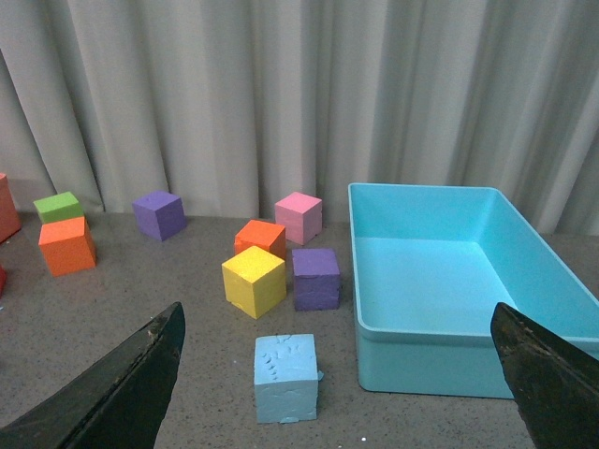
- In which lateral direction, left or right, does the block @ (255, 273) sit relative to the gripper?
- Easy: left.
- If the hand keeps moving straight where it points, how far until the fingertips are level with the block @ (255, 273)? (Unit: cm)
- The block @ (255, 273): 30.2 centimeters.
